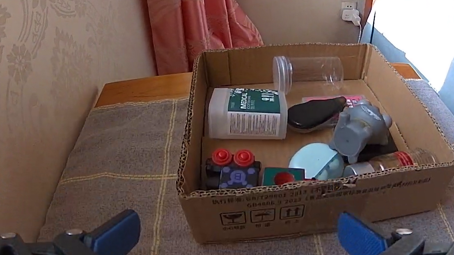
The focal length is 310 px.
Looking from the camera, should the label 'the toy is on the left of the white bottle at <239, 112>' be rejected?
Yes.

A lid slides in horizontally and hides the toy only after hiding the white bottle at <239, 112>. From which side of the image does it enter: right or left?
Left.

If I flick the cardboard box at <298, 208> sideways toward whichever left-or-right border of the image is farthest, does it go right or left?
Left.

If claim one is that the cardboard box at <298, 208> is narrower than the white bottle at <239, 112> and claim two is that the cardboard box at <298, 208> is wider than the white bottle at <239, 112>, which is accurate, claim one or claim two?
Claim two.

